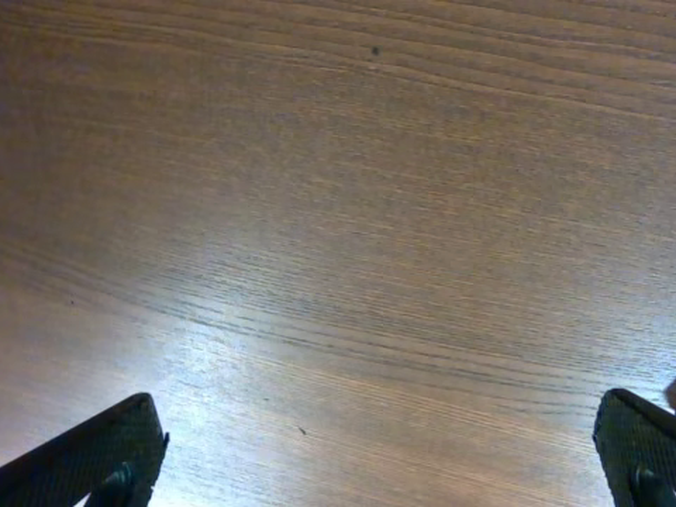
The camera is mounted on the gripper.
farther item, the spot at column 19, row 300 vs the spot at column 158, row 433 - The spot at column 19, row 300
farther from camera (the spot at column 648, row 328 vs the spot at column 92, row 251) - The spot at column 92, row 251
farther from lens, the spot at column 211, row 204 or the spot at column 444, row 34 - The spot at column 211, row 204
